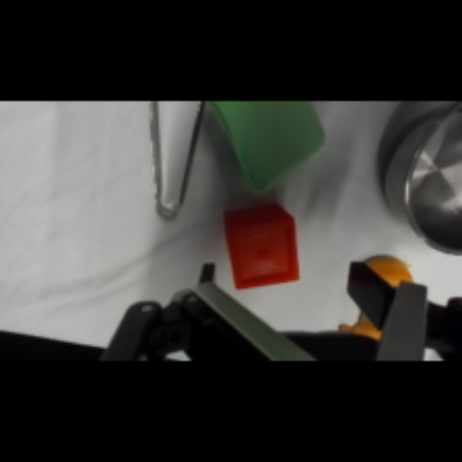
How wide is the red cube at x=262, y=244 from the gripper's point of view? Best guess: 5.2 centimetres.
